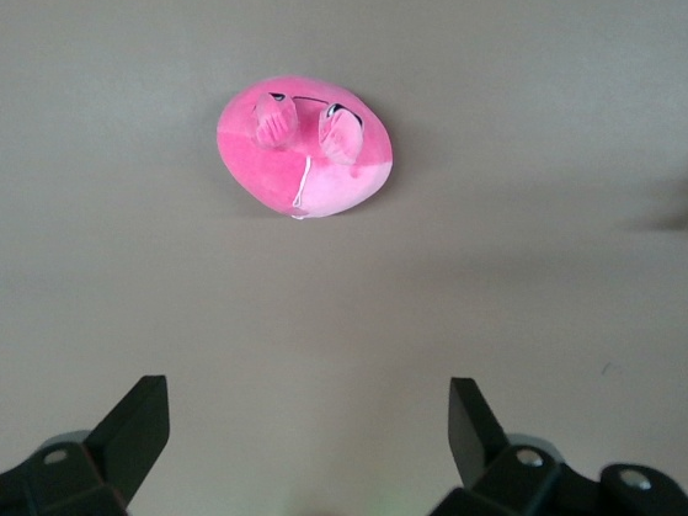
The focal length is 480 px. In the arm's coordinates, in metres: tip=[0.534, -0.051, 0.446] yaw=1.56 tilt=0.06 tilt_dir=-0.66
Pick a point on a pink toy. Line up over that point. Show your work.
Pink toy: at (303, 145)
Going straight down, the gripper lands at: (344, 225)
Offset right in the picture: about -0.032 m
Offset up in the picture: about 0.097 m
Picture right, in the arm's axes = (cos(yaw), sin(yaw)) = (cos(1.56), sin(1.56)) = (0.011, 1.000)
Picture up, in the arm's axes = (-sin(yaw), cos(yaw)) = (-1.000, 0.011)
Move = offset right * picture right + offset up * picture up = -0.032 * (0.011, 1.000) + 0.097 * (-1.000, 0.011) = (-0.097, -0.031) m
New position = tip + move = (0.534, -0.051) + (-0.097, -0.031) = (0.437, -0.082) m
Distance to move = sqrt((-0.097)^2 + (-0.031)^2) = 0.102 m
Lined up before moving (within 0.02 m)? 0.102 >= 0.02, so no
